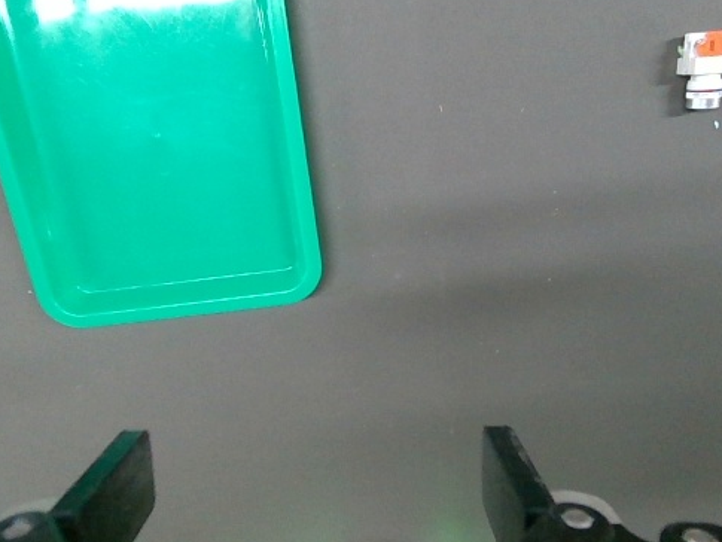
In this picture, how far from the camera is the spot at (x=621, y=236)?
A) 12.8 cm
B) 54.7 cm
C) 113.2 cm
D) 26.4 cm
B
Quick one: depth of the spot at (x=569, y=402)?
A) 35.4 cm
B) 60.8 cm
B
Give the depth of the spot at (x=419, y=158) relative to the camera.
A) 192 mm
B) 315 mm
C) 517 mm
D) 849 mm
C
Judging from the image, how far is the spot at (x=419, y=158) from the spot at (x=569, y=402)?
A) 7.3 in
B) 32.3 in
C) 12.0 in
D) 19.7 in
C
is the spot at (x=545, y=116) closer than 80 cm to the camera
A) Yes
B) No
A
